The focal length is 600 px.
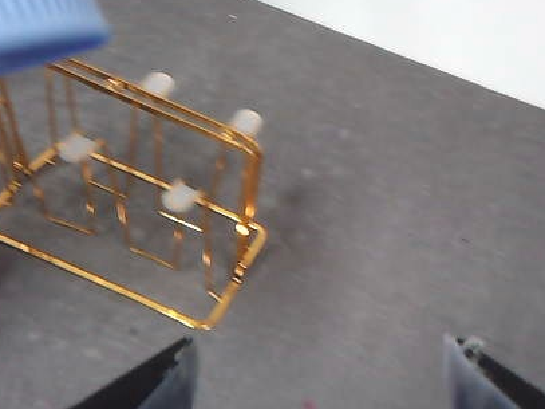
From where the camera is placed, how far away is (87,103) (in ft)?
2.21

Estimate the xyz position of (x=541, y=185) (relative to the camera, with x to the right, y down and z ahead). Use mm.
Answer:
(323, -23, 702)

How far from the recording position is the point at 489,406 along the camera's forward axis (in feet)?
0.34

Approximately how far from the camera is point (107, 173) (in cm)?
61.6

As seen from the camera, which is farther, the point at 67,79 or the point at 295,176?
the point at 67,79

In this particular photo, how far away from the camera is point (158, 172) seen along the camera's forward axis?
2.064 feet

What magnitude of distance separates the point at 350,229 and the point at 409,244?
0.208 feet

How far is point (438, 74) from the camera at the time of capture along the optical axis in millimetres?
816

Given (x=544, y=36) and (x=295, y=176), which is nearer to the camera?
(x=295, y=176)

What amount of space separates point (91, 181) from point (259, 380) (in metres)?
0.25

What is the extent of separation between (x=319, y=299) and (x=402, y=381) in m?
0.10

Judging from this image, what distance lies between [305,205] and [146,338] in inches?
8.38

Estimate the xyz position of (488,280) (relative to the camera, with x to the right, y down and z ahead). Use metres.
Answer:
(0.220, 0.078, 0.597)

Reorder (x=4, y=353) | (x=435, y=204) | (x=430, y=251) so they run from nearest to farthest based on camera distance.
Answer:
(x=4, y=353) → (x=430, y=251) → (x=435, y=204)

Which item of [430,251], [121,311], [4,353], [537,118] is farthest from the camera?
[537,118]

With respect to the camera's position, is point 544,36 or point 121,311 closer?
point 121,311

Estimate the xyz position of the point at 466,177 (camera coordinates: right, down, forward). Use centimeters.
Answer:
(22.7, -3.2, 69.1)

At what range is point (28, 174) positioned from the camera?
0.59 m

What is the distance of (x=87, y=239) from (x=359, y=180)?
0.28m

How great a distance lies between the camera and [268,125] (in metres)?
0.70

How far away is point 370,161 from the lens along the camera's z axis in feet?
2.24

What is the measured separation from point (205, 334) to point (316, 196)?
19.8 centimetres

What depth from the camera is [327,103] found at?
0.74 meters
